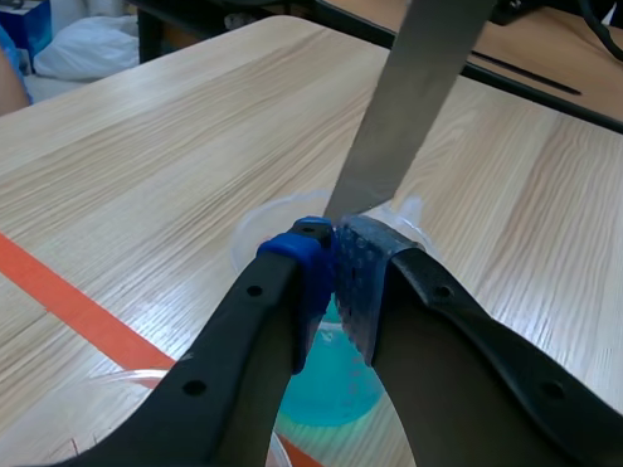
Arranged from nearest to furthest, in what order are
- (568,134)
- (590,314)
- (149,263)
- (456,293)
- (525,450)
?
1. (525,450)
2. (456,293)
3. (149,263)
4. (590,314)
5. (568,134)

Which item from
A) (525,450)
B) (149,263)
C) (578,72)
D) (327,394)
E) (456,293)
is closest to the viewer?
(525,450)

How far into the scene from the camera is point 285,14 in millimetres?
951

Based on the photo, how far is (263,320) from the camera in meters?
0.08

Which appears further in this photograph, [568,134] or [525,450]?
[568,134]

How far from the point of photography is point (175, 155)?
41.7 cm

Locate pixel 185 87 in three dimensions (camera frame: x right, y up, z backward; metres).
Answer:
(-0.132, 0.153, -0.508)

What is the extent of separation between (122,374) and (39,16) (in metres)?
2.19

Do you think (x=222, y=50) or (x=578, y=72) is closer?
(x=222, y=50)

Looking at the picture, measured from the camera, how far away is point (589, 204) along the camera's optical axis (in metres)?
0.46

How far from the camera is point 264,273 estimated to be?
9.7 cm

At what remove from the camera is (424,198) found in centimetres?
42.6

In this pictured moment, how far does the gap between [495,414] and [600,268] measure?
0.38 meters

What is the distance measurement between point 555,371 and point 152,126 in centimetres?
43.2

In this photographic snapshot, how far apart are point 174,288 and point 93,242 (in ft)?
0.23

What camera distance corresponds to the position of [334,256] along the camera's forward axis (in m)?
0.12

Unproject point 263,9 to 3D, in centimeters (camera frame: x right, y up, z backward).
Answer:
(-9.3, 43.3, -93.7)

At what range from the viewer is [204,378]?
2.74 inches

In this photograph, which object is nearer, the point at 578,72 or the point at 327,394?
the point at 327,394

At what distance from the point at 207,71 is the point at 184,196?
227mm

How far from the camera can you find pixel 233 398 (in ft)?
0.22

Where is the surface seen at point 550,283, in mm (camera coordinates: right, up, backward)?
(176, -37, -369)

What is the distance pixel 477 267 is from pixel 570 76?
1.617 feet
